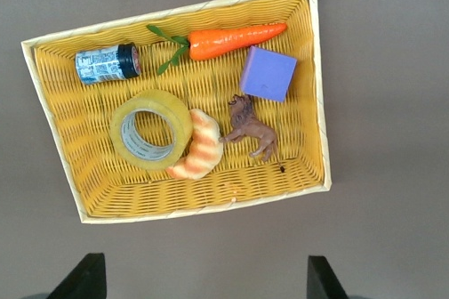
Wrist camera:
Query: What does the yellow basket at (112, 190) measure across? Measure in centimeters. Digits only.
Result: 38.1
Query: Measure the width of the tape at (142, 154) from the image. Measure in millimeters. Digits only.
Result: 108
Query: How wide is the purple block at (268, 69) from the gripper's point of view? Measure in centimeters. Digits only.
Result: 6.5
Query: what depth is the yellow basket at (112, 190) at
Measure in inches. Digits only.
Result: 22.4
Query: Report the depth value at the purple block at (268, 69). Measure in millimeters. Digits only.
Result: 461
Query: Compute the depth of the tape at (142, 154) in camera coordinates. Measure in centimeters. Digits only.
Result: 51.7
